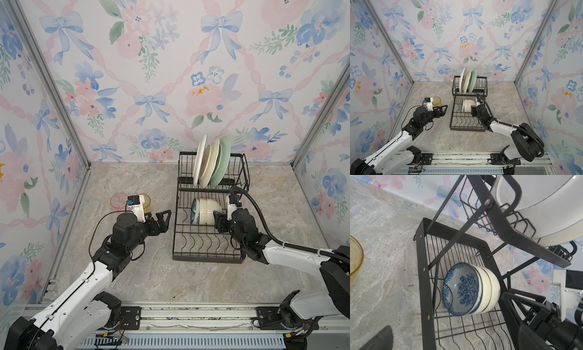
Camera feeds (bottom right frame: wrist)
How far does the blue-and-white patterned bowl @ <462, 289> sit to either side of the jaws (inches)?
About 0.8 inches right.
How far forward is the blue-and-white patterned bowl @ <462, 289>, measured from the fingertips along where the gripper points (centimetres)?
That'd be 21.0 centimetres.
